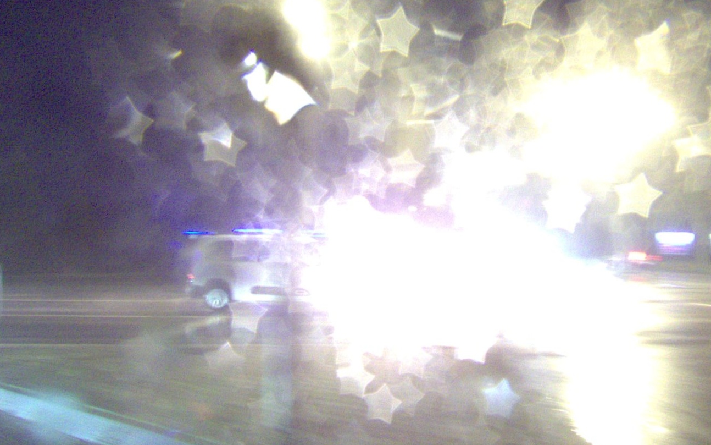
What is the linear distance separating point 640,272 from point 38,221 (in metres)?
49.7

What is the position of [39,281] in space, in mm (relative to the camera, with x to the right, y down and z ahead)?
(-19595, 3630, 35922)

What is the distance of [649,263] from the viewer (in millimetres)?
37236

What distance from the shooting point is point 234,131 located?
439cm

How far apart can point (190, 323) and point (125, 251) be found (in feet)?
102

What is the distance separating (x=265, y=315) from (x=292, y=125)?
9473 mm

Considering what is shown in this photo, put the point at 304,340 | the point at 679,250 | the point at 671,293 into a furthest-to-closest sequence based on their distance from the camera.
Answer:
the point at 679,250
the point at 671,293
the point at 304,340

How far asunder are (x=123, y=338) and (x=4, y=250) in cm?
3894

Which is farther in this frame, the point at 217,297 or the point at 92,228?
the point at 92,228

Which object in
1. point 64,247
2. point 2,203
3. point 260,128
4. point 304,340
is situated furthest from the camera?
point 2,203

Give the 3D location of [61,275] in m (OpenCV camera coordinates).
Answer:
(-21.66, 3.89, 42.58)

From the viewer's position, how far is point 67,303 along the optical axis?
17073 millimetres

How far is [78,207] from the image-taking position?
5127 centimetres

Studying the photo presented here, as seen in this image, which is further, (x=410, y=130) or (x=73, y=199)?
(x=73, y=199)

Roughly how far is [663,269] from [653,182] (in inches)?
272

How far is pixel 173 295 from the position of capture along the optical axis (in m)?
13.5

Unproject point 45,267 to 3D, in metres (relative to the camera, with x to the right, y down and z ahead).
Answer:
(-21.56, 3.07, 40.31)

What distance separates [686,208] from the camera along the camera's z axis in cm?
3683

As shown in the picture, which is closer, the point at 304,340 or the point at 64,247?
the point at 304,340

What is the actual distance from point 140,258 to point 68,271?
16.1ft

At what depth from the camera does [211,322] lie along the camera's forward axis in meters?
13.2

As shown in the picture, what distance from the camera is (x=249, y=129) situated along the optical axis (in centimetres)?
440

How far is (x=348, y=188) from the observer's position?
3366cm
